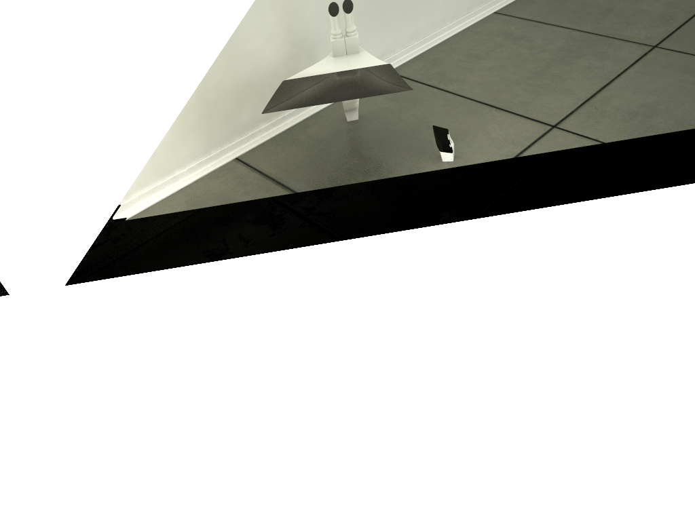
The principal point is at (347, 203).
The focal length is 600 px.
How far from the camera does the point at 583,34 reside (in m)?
2.00

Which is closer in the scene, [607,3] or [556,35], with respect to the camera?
[556,35]

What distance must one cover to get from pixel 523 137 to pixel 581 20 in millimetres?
795

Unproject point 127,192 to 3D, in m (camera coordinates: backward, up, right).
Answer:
(-1.49, 0.03, -0.55)

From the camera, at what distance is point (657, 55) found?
1.83m

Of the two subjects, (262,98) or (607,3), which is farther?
(607,3)

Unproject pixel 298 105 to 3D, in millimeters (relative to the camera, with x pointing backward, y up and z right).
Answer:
(-1521, 250, -123)

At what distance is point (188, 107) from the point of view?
1.52 metres

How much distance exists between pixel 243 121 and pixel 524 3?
127 cm

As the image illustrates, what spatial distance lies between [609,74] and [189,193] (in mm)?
1254

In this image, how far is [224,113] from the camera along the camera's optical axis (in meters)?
1.61

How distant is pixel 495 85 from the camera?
5.91ft

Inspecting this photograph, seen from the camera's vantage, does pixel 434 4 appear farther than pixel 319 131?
Yes

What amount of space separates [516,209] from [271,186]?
0.62 metres

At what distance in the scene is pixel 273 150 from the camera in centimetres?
166

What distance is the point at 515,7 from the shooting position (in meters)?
2.26

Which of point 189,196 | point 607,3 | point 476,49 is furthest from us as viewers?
point 607,3

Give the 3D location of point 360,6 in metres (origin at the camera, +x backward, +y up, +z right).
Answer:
(-1.80, 0.59, 0.04)

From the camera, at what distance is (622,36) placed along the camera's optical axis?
1.96 m

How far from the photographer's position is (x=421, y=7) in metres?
2.00

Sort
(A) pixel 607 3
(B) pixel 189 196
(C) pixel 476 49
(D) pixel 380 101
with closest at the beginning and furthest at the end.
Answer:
(B) pixel 189 196 < (D) pixel 380 101 < (C) pixel 476 49 < (A) pixel 607 3

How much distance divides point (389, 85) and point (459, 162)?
270mm

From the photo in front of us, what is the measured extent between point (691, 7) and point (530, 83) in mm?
782
